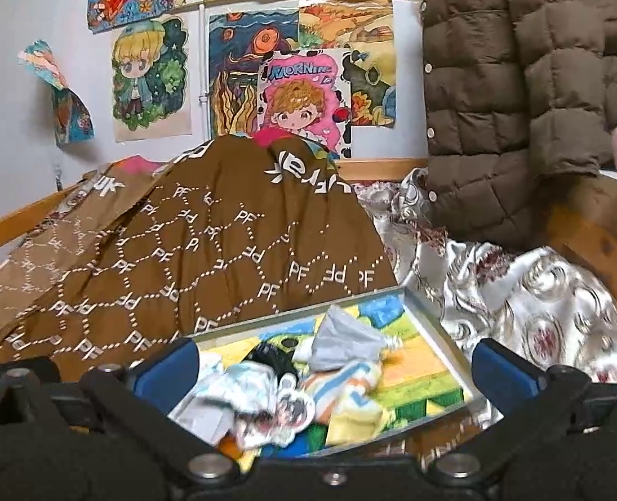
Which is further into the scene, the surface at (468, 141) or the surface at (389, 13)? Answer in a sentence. The surface at (389, 13) is further away.
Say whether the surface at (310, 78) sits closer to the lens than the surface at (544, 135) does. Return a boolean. false
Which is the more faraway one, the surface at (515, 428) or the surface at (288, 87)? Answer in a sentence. The surface at (288, 87) is more distant.
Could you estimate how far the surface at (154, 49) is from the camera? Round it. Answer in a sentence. I'd say 104 cm.
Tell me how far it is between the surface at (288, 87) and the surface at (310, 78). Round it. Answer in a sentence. I get 6 cm.
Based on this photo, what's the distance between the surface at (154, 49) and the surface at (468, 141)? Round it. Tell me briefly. About 88 cm, straight-line.
